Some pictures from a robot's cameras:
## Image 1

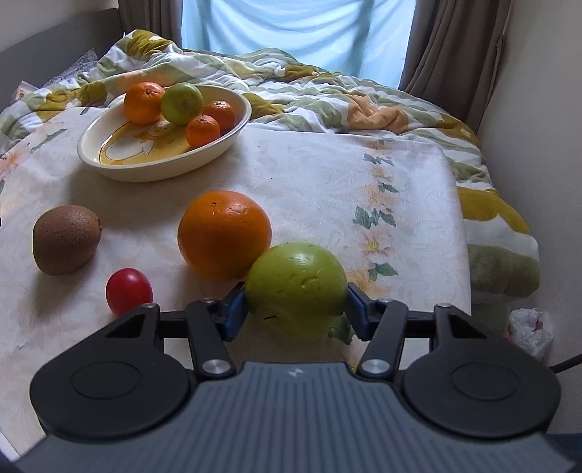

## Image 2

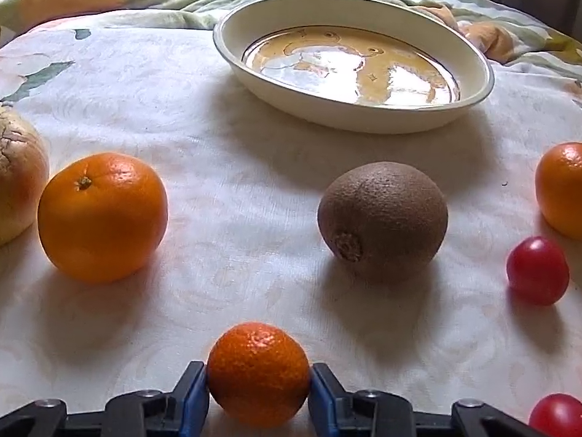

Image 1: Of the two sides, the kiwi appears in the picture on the left.
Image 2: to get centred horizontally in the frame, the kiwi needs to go left.
